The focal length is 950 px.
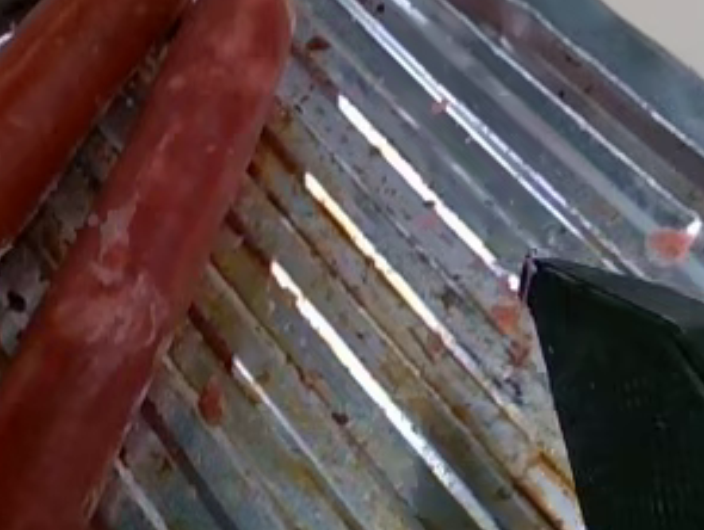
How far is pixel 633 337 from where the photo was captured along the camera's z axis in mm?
83

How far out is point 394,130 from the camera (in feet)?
0.468

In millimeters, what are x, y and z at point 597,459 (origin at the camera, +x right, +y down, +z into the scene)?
(23, 18, 95)

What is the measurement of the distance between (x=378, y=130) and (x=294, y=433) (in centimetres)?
4.8

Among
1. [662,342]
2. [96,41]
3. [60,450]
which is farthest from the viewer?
[96,41]

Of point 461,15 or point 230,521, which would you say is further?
point 461,15

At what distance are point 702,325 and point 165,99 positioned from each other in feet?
0.252

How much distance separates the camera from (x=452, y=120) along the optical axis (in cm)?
14.3

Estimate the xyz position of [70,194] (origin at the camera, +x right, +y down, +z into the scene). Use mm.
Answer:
(-42, -10, 134)

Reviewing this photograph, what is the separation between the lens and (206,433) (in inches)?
4.78

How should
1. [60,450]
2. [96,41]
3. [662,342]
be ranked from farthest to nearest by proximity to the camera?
[96,41] → [60,450] → [662,342]

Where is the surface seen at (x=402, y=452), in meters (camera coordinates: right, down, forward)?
(0.006, 0.024, 0.122)

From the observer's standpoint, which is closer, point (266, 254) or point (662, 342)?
point (662, 342)

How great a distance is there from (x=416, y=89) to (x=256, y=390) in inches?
2.09

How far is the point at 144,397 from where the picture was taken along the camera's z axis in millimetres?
117

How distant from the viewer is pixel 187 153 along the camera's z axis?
4.84 inches

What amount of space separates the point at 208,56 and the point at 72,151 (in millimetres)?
24

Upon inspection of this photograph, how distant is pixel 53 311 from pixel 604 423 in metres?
0.065

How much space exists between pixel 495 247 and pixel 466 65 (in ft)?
0.100

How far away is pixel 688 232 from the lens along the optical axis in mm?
135

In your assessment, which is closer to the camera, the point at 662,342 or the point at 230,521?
the point at 662,342

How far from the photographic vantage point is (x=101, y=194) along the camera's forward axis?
123 millimetres

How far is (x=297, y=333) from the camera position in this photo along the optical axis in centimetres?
12.9
